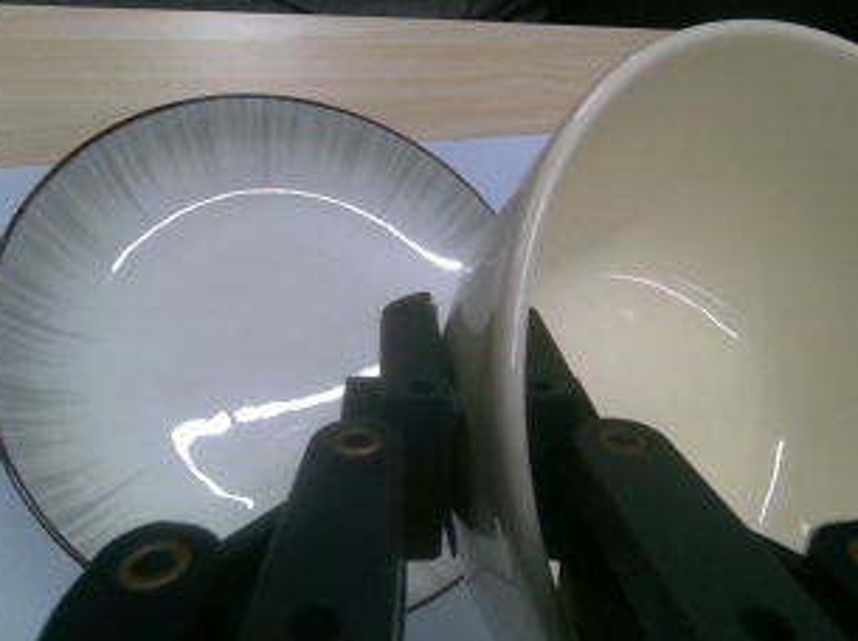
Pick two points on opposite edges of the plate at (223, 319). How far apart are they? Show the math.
Real size ≈ 16.5 cm
Opposite edges: (22, 494), (362, 119)
Size in pixels = √((362 − 22)² + (494 − 119)²) = 506 px
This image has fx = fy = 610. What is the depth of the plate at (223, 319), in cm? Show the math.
Depth = focal length × real size / size in pixels = 610 × 16.5 / 506 = 19.9 cm
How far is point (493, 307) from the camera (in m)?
0.08
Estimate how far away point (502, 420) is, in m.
0.07
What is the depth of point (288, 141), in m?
0.23
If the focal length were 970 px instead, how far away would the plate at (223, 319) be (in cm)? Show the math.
Depth = focal length × real size / size in pixels = 970 × 16.5 / 506 = 31.6 cm
